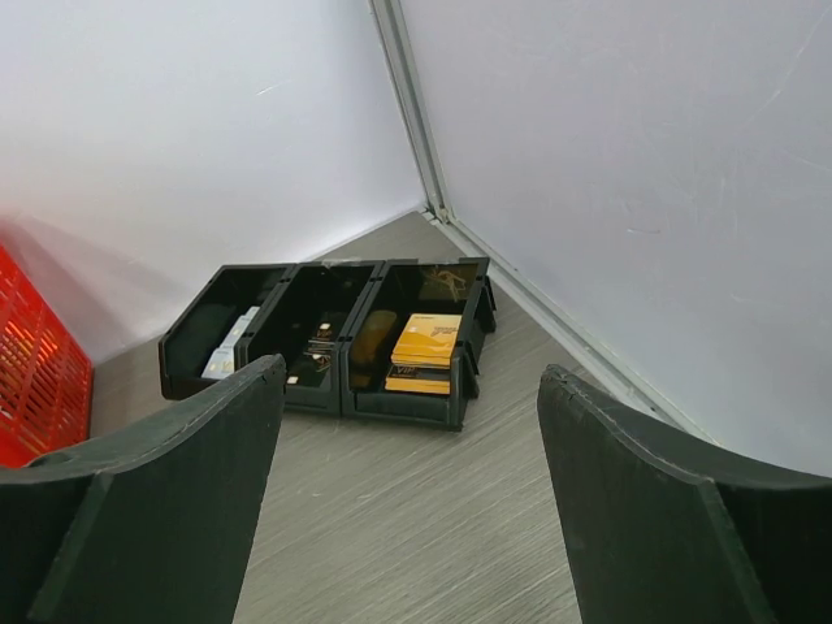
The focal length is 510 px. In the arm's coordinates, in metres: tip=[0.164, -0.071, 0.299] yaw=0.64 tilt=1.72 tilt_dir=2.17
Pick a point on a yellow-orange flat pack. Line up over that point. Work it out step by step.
Yellow-orange flat pack: at (428, 341)
Spot straight below the gripper: below the picture
Error right in the picture ≈ -0.066 m
Error up in the picture ≈ 0.295 m
Picture right, in the arm's axes = (cos(yaw), sin(yaw)) = (cos(0.64), sin(0.64)) = (0.802, 0.597)
Picture up, in the arm's axes = (-sin(yaw), cos(yaw)) = (-0.597, 0.802)
Move = error right × picture right + error up × picture up = -0.066 × (0.802, 0.597) + 0.295 × (-0.597, 0.802) = (-0.229, 0.197) m
Goal = tip + move = (0.164, -0.071) + (-0.229, 0.197) = (-0.065, 0.126) m
Length of the move = √((-0.229)² + 0.197²) = 0.302 m
Lined up before the move (within 0.02 m)? 0.302 ≥ 0.02, so no
